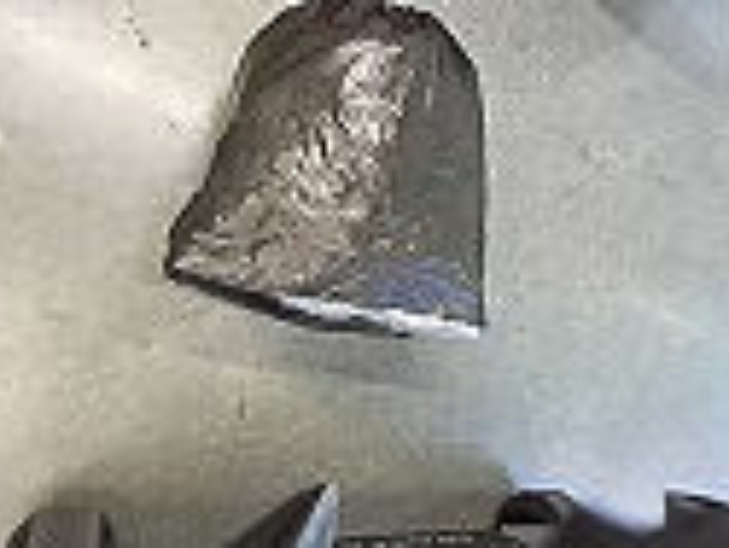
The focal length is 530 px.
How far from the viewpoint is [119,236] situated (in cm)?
58.7

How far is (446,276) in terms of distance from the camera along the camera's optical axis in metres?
0.533

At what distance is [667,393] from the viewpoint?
966mm

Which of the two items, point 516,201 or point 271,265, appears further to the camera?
point 516,201

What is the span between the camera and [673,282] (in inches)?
38.85

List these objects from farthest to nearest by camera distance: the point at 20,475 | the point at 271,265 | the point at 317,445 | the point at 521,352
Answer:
the point at 521,352 > the point at 317,445 > the point at 20,475 > the point at 271,265

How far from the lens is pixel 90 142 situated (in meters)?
0.583

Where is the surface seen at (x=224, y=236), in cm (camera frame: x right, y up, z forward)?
(-11.8, 3.2, 46.2)

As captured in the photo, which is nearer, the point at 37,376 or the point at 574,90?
the point at 37,376

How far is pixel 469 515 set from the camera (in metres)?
0.741

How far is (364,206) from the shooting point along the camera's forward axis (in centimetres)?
49.5

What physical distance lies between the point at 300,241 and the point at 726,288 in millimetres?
1015

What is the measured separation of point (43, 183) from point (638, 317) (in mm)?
923

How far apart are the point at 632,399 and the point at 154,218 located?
830 millimetres

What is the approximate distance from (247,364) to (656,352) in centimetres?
75.8

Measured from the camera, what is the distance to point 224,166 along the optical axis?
47.3 centimetres

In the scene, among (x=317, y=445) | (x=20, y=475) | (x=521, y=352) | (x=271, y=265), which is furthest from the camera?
(x=521, y=352)

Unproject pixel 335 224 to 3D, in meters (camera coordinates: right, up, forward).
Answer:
(-0.026, 0.045, 0.485)

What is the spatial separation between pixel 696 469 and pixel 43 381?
110.5 centimetres

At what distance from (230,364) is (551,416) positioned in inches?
20.08

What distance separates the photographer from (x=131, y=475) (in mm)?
573

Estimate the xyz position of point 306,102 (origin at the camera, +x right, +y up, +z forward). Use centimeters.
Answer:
(-5.1, 15.5, 48.0)

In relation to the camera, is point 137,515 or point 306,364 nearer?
point 137,515
